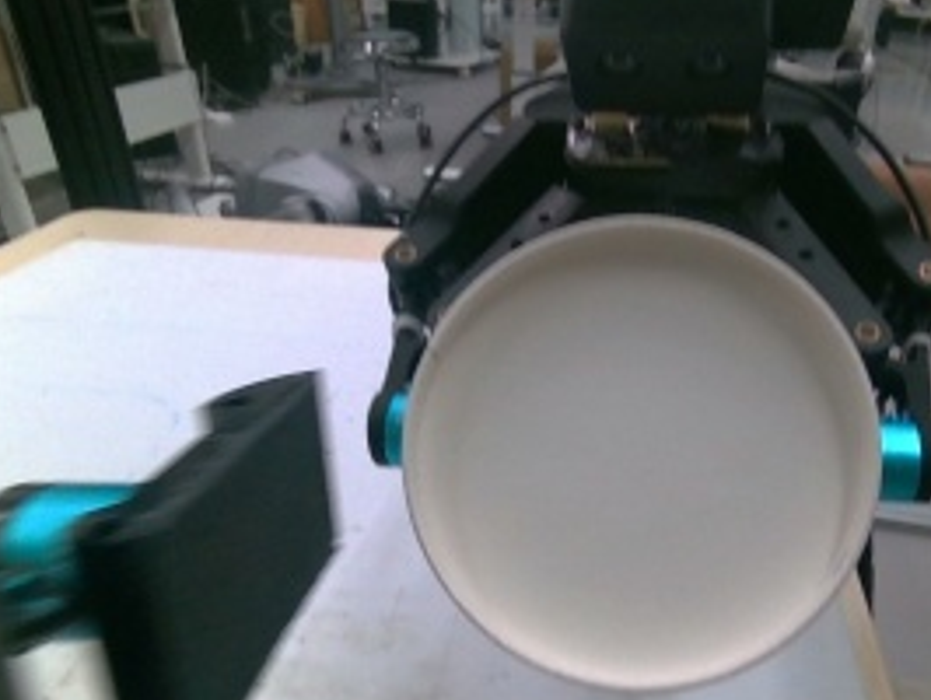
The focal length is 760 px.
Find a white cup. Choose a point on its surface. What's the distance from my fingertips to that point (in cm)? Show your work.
Where the fingertips would meet: at (646, 452), depth ~ 11.4 cm
White cup: at (638, 449), depth ~ 9.2 cm
Ahead = object depth - fingertip depth = 9.2 - 11.4 = -2.2 cm
Right of the fingertips ~ -0.3 cm
Down from the fingertips ~ -0.2 cm
Total distance = sqrt(ahead**2 + right**2 + down**2) = sqrt((-2.2)**2 + (-0.3)**2 + (-0.2)**2) = 2.2 cm
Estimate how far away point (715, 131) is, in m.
0.166
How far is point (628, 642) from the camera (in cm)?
8.9
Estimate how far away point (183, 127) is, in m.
2.348
